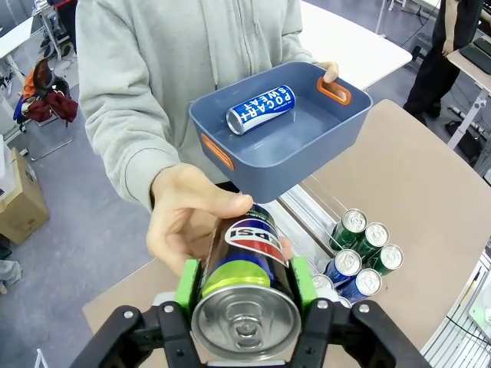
The blue-white lettered can at x=261, y=108 lies at a distance from the black can at x=248, y=310 of about 42.1cm.
From the image, the width of the blue-white lettered can at x=261, y=108 is estimated at 5.1cm.
Comparing how far the blue-white lettered can at x=261, y=108 and the black can at x=248, y=310 are from the camera, the farther is the blue-white lettered can.
